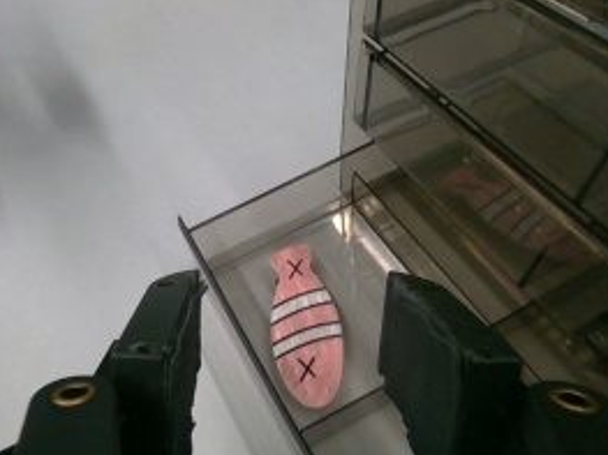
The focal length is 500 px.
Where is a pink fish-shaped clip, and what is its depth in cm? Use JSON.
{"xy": [306, 324], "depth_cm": 16.8}
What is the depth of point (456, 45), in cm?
11.9
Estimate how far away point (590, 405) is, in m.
0.063
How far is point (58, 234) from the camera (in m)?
0.217
